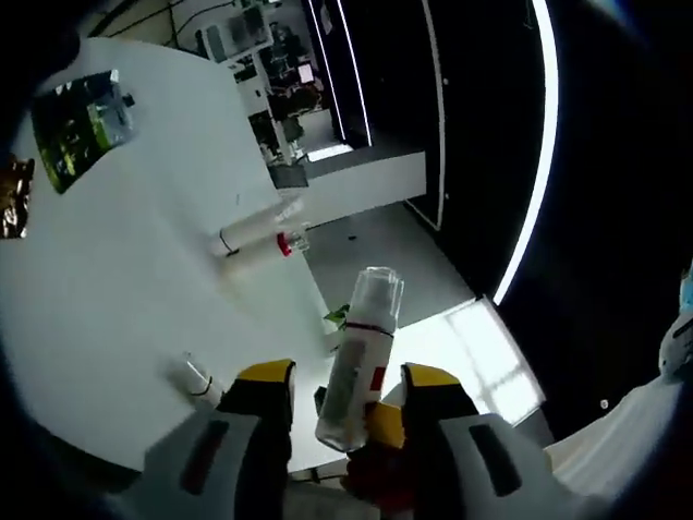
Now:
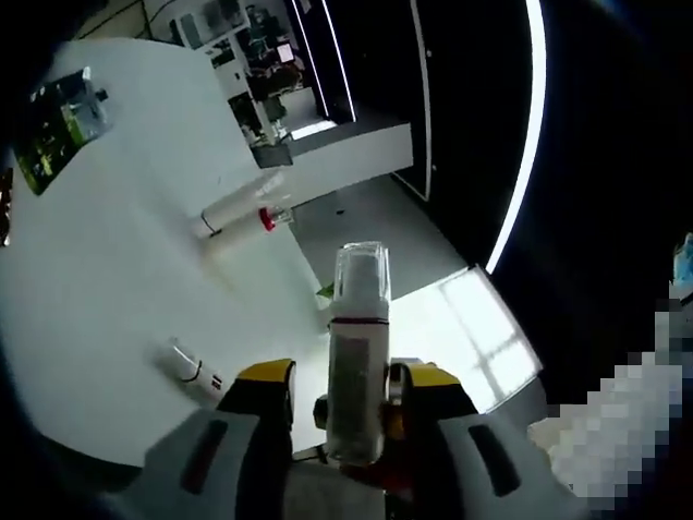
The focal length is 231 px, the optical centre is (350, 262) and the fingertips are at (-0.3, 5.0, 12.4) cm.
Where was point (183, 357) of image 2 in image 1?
[195, 371]
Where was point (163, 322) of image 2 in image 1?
[177, 336]
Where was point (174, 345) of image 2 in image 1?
[187, 359]
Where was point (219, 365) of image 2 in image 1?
[228, 381]
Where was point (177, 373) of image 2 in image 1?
[187, 387]
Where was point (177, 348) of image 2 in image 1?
[189, 362]
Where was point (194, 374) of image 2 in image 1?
[204, 389]
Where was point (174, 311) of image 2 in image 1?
[189, 326]
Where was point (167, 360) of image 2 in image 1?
[179, 373]
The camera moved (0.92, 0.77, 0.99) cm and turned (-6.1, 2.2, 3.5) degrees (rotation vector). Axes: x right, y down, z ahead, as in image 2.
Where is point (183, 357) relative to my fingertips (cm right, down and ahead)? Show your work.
Same point in image 1: (195, 371)
Lens distortion: too large to triangulate
Depth by eye ≈ 17.2 cm
Right of the camera ≈ -16.8 cm
Down from the camera ≈ 9.5 cm
Offset = (right, down, depth) − fingertips = (-16.8, 9.5, 17.2) − (-0.3, 5.0, 12.4) = (-16.5, 4.5, 4.8) cm
Between the fingers? no
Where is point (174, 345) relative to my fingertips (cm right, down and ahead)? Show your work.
Same point in image 1: (187, 359)
Lens distortion: too large to triangulate
Depth by eye ≈ 16.9 cm
Right of the camera ≈ -17.5 cm
Down from the camera ≈ 8.3 cm
Offset = (right, down, depth) − fingertips = (-17.5, 8.3, 16.9) − (-0.3, 5.0, 12.4) = (-17.2, 3.3, 4.5) cm
Between the fingers? no
